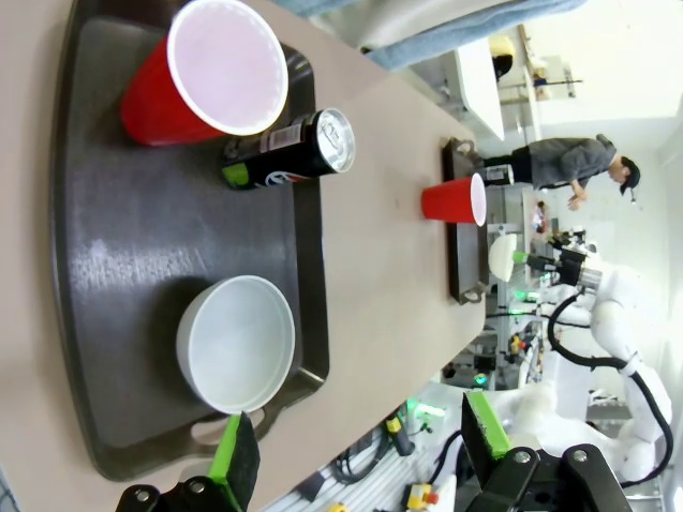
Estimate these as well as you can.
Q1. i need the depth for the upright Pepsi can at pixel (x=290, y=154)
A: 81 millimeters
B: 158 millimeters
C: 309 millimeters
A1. C: 309 millimeters

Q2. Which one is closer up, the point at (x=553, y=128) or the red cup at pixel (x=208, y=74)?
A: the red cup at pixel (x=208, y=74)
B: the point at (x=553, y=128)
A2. A: the red cup at pixel (x=208, y=74)

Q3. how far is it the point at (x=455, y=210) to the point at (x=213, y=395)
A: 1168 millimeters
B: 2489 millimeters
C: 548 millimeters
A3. C: 548 millimeters

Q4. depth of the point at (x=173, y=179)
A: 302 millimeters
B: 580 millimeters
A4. A: 302 millimeters

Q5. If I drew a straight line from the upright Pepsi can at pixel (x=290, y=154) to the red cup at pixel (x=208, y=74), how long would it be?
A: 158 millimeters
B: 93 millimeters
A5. B: 93 millimeters

